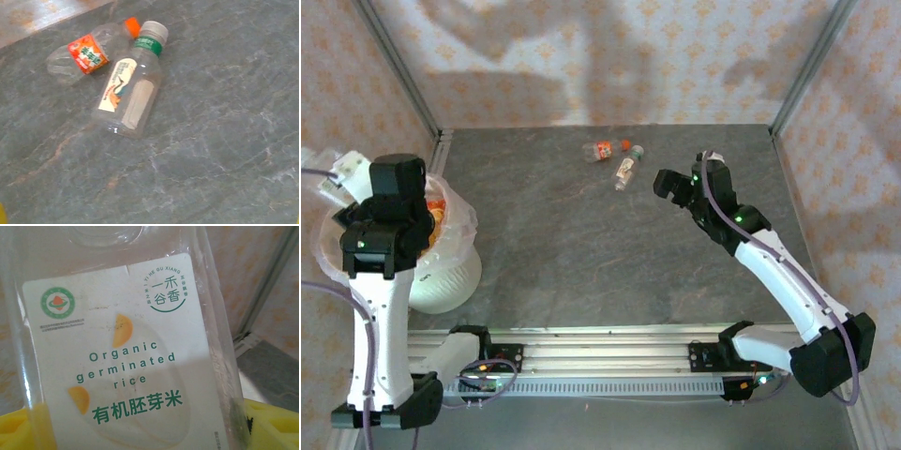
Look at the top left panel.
Looking at this photo, what's the depth of the orange cap at pixel (133, 27)? Roughly is fine.
452 mm
how far till the fingertips are even with the pale cap at pixel (155, 31)
Roughly is fine.
343 mm
Left/right offset of the pale cap at pixel (155, 31) with respect to the end effector? Roughly is fine.
Right 6 mm
aligned with the orange cap at pixel (133, 27) within 50 mm? Answer yes or no.
Yes
